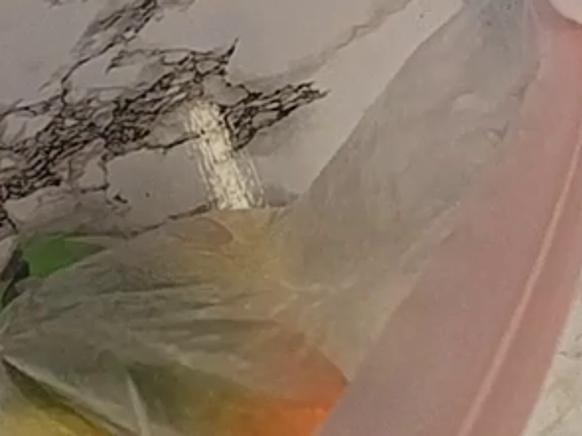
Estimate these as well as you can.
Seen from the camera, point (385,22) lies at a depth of 373 mm.
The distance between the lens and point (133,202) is 343 mm.
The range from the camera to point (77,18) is 358 mm.
